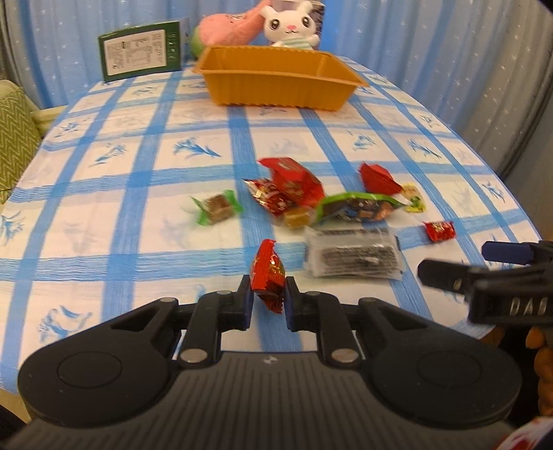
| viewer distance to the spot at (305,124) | 36.6 centimeters |
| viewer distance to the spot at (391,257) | 19.5 centimeters |
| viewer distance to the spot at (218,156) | 29.5 centimeters |
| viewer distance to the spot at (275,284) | 13.8 centimeters |
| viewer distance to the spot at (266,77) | 33.0 centimeters |
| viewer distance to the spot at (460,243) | 23.5 centimeters |
